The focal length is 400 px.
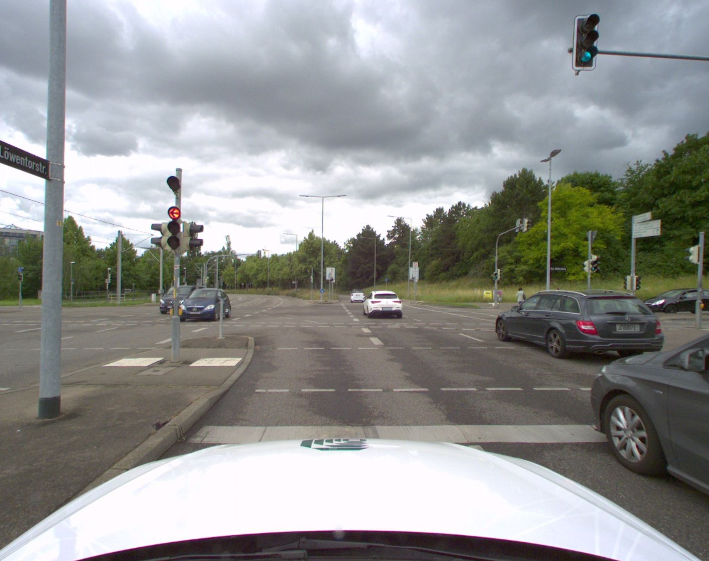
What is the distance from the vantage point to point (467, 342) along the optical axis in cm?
1124

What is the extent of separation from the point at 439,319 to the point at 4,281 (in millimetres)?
49241

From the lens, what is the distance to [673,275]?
1769 inches

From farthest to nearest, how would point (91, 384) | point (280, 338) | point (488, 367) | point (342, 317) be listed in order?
1. point (342, 317)
2. point (280, 338)
3. point (488, 367)
4. point (91, 384)

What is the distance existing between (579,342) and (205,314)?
15.9 meters

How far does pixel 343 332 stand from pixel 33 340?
31.7 feet

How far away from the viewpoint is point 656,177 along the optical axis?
4919cm

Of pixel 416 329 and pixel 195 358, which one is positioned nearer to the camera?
pixel 195 358

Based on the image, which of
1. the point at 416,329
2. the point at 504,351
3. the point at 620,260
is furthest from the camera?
the point at 620,260

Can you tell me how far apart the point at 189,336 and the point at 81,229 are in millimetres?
63446

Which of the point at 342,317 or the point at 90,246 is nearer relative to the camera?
the point at 342,317

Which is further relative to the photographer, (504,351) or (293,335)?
(293,335)

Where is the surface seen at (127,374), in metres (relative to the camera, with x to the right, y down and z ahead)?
(-4.02, 1.64, 6.80)

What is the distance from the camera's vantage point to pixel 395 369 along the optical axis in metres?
7.47

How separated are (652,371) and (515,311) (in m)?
8.04

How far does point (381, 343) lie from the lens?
11.0 m

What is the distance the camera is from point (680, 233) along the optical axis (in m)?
45.5

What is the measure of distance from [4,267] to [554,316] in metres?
57.0

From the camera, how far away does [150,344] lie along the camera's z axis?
35.1 feet

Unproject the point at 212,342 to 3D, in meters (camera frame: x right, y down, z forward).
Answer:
(-3.81, 1.63, 10.45)

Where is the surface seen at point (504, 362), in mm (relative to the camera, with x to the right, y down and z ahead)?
(2950, 1618, 8225)

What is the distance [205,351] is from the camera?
9256mm

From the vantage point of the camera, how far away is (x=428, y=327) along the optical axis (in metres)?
15.7
